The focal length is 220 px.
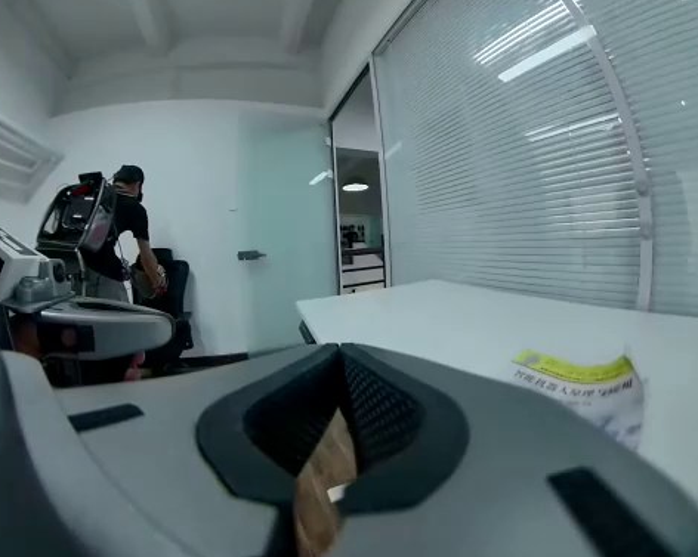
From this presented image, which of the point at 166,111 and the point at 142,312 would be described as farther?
the point at 166,111

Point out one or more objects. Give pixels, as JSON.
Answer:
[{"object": "book", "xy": [583, 381]}]

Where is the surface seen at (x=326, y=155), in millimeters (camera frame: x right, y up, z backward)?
(-213, 1154, -1888)

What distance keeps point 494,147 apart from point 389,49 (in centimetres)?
97.5

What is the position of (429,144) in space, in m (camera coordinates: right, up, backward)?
(0.366, 0.578, -0.838)

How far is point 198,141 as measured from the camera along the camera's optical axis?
4.665 feet

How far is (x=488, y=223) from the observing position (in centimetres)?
68.5

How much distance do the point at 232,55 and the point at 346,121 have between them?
1416 millimetres

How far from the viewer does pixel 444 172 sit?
80.7 cm

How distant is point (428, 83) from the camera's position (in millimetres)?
743

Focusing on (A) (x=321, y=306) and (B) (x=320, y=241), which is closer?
(A) (x=321, y=306)

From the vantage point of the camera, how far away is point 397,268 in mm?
1204

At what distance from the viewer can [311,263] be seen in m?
1.995

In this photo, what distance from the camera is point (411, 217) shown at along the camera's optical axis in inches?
40.90

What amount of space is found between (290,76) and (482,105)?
2.092 meters

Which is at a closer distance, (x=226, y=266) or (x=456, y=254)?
(x=456, y=254)

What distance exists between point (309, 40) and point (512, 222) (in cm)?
280.6

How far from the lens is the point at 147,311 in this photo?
13.6cm
